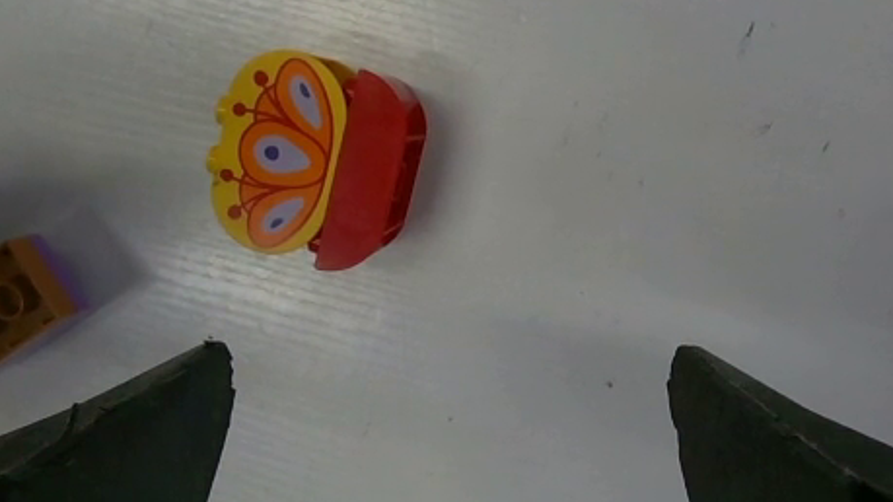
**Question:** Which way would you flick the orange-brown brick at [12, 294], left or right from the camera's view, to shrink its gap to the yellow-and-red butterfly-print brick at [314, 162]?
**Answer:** Right

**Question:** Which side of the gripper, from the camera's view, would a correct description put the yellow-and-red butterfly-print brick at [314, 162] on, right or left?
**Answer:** Left

